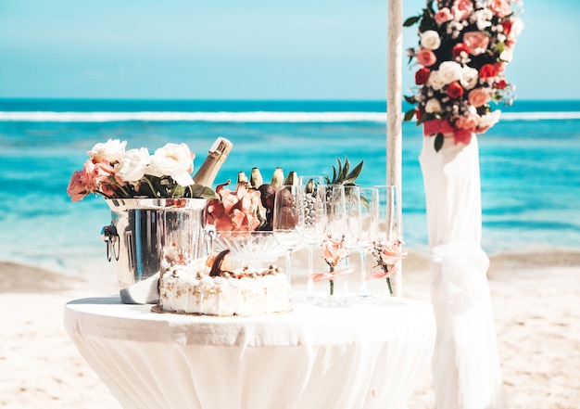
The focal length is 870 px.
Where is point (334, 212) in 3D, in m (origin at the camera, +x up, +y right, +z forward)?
(-0.02, 0.13, 2.56)

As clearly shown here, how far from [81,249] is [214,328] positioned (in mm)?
9839

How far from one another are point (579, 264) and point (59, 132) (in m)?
14.3

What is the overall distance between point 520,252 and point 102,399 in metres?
8.15

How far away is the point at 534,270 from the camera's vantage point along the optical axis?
1089cm

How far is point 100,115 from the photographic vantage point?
2556cm

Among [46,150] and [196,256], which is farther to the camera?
[46,150]

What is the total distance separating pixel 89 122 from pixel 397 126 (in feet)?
67.4

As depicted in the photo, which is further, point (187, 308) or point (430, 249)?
point (430, 249)

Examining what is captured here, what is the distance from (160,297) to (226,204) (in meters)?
0.43

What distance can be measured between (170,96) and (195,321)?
27.4m

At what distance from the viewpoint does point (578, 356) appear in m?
6.33

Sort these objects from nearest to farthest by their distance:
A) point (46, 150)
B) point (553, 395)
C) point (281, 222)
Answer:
point (281, 222), point (553, 395), point (46, 150)

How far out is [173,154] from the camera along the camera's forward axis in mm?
2539

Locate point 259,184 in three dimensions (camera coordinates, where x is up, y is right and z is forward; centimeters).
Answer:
(7, -10, 289)

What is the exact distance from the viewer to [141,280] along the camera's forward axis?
2.57 meters

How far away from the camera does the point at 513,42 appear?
361 cm

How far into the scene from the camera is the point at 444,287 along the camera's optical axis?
3.78 meters

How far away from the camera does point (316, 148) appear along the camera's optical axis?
2069 cm

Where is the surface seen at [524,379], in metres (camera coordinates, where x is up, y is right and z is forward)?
(-1.15, 1.55, 5.75)

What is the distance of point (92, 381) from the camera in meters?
5.70

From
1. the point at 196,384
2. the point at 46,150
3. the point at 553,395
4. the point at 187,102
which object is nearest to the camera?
the point at 196,384

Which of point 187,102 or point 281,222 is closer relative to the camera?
point 281,222
